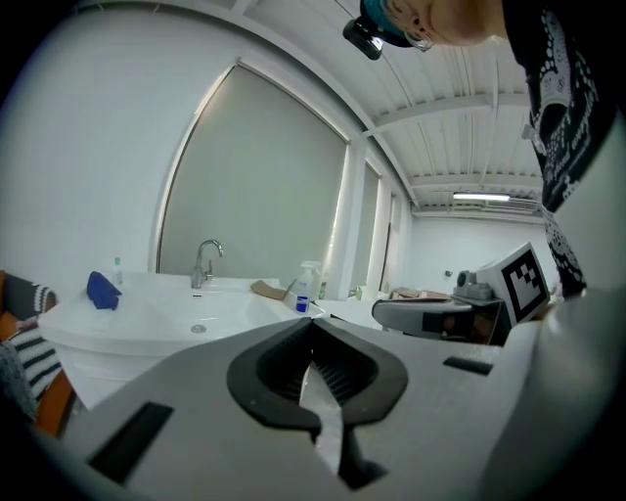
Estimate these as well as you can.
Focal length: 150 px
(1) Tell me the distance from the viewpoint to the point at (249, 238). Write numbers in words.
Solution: one hundred five centimetres
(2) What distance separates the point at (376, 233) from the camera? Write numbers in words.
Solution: two hundred forty-four centimetres
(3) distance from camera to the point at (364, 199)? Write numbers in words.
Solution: two hundred fifteen centimetres
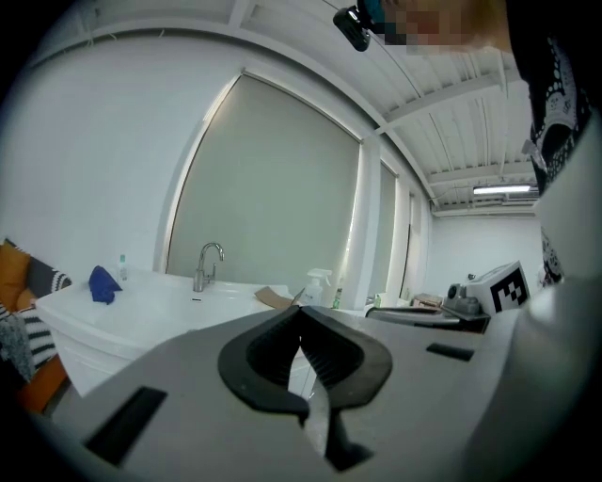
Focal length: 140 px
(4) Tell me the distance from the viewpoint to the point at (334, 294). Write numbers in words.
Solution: one hundred forty-one centimetres
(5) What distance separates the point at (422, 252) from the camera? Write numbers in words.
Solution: two hundred forty-five centimetres
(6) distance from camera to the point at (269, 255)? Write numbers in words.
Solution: one hundred four centimetres
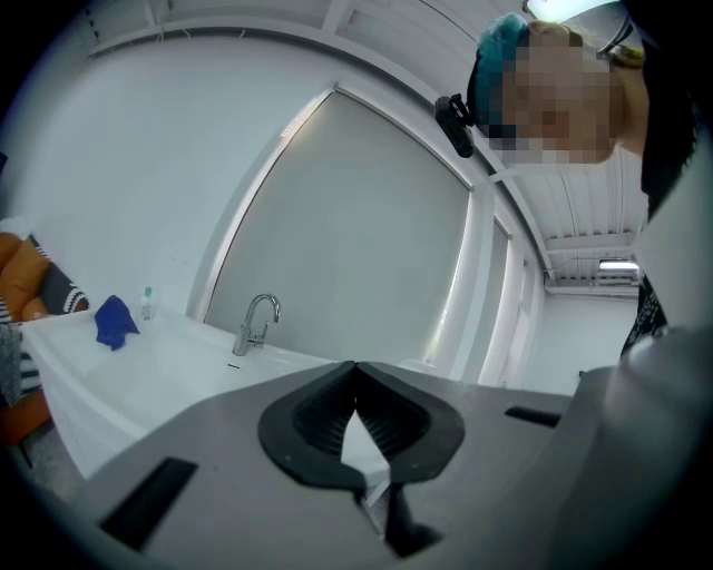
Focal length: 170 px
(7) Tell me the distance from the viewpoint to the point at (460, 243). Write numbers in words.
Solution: one hundred thirty-six centimetres
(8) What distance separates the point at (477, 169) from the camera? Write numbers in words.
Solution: one hundred twenty-seven centimetres
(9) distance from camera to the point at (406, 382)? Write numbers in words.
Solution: seven centimetres
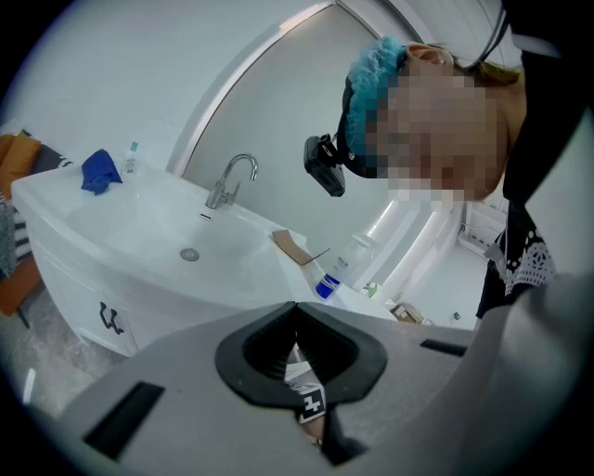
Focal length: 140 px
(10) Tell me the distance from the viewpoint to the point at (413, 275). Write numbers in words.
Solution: two hundred twenty centimetres
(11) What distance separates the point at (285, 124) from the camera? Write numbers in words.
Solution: sixty-six centimetres
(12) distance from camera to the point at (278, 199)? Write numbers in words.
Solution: eighty-six centimetres
